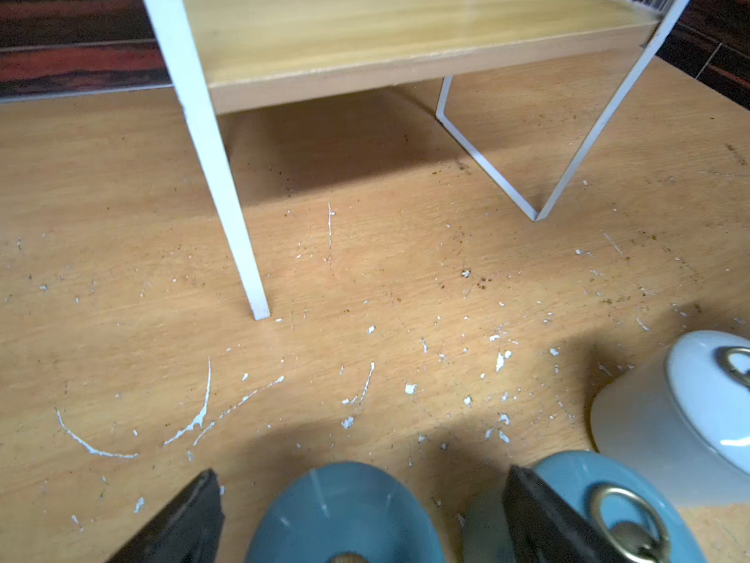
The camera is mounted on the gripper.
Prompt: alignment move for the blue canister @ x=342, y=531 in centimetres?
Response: 0.6cm to the left; 3.7cm down

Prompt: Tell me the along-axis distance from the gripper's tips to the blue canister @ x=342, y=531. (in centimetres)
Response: 1.0cm

